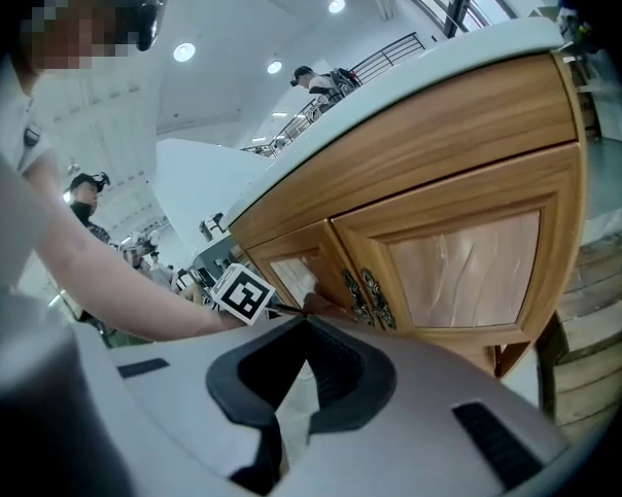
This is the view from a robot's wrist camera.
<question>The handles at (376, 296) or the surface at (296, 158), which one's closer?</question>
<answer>It looks like the surface at (296, 158) is nearer.</answer>
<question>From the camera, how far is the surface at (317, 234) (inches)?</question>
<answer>I'd say 8 inches.</answer>
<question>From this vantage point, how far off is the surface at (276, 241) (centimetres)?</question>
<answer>It's 28 centimetres away.</answer>
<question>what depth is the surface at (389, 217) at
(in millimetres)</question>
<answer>Depth: 148 millimetres.</answer>
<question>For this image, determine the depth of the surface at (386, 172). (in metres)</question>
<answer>It's 0.12 metres away.</answer>
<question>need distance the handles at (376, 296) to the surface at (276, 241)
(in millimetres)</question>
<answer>~192 millimetres</answer>
